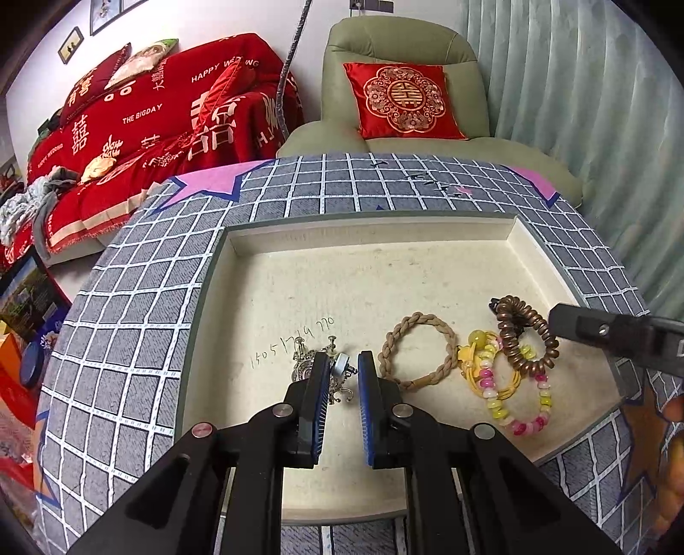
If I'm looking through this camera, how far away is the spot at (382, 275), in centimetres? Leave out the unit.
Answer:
21.4
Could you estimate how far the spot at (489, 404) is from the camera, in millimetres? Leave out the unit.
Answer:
133
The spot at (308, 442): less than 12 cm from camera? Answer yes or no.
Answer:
yes
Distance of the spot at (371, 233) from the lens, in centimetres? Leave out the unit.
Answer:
23.1
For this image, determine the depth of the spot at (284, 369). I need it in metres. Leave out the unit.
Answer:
0.161
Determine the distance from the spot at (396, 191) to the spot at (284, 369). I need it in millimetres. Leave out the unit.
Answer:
254
